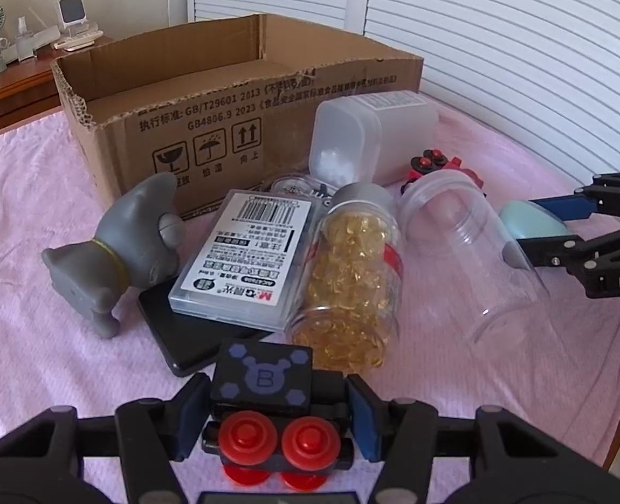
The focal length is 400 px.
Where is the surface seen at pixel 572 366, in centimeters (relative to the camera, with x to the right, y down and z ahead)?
(14.7, 5.9, 18.1)

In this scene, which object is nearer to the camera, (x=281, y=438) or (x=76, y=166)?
(x=281, y=438)

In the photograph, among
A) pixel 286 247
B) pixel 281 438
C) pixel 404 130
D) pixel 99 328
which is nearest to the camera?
pixel 281 438

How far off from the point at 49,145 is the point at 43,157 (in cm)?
2.3

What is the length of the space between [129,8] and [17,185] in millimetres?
1153

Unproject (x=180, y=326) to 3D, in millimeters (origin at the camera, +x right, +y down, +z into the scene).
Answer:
(-58, 33, 172)

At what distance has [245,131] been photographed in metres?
0.227

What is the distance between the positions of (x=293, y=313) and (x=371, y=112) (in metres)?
0.135

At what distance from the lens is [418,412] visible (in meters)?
0.091

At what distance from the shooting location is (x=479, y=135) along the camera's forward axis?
374mm

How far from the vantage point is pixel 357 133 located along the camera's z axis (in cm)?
23.1

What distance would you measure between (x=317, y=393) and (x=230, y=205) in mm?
127

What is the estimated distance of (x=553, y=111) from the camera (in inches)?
19.03

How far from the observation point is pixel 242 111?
218 mm

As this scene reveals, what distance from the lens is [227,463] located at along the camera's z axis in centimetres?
11.5

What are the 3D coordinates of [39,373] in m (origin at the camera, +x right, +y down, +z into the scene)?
(-0.128, 0.056, 0.152)

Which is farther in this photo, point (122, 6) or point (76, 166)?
point (122, 6)

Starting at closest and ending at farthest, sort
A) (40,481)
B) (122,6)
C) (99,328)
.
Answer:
(40,481) < (99,328) < (122,6)

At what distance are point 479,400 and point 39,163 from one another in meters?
0.362

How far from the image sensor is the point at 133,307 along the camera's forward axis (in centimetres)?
18.6

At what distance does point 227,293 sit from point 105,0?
131.1 centimetres

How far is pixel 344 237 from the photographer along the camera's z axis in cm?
19.0
